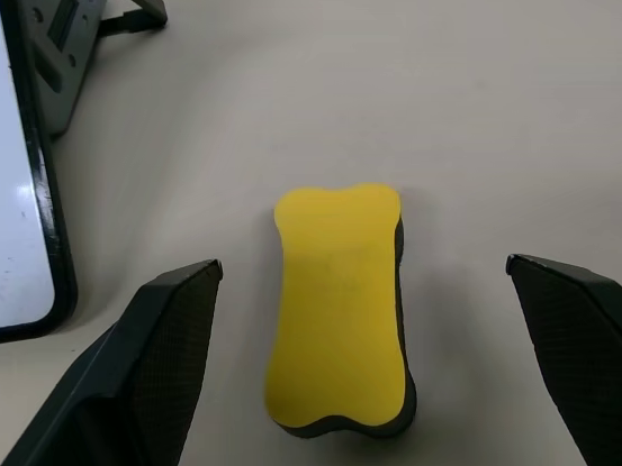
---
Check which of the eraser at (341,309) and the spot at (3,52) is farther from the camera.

The spot at (3,52) lies farther out.

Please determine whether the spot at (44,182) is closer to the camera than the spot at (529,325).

No

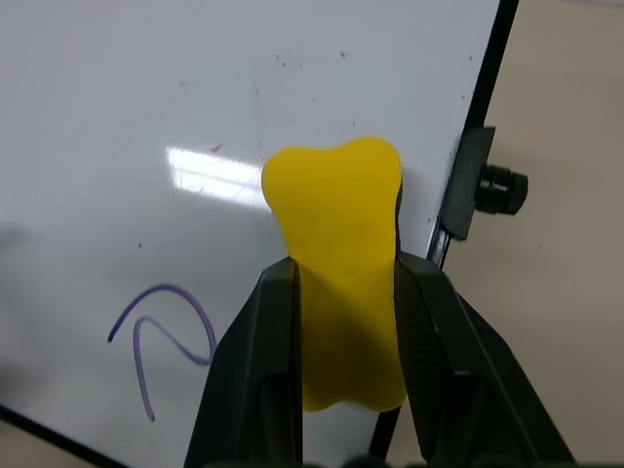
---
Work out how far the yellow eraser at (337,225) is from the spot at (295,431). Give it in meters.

It's about 0.048 meters.

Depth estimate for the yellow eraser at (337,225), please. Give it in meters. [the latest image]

Roughly 0.096 meters.

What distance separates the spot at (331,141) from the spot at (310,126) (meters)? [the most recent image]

It comes to 0.009 meters.

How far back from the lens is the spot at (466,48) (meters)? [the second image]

Around 0.113 meters.

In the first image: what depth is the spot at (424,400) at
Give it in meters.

The spot at (424,400) sits about 0.108 meters away.

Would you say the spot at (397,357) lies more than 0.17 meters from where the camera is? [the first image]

No

